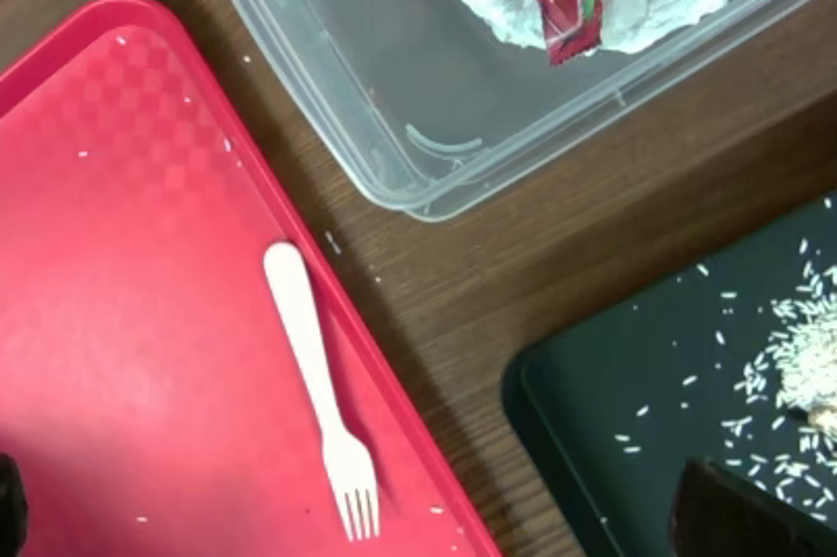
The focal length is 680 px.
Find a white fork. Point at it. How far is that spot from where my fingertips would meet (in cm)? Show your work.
Where the fingertips would meet: pixel (345, 488), depth ≈ 9.5 cm
White fork: pixel (349, 470), depth ≈ 35.7 cm
Forward = object depth - fingertip depth = 35.7 - 9.5 = 26.2 cm
Right of the fingertips ≈ 0.2 cm
Down from the fingertips ≈ 8.7 cm
Straight-line distance = sqrt(forward^2 + right^2 + down^2) = sqrt(26.2^2 + 0.2^2 + 8.7^2) = 27.6 cm
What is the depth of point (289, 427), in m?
0.370
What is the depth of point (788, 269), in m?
0.311
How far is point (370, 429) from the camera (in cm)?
35.9
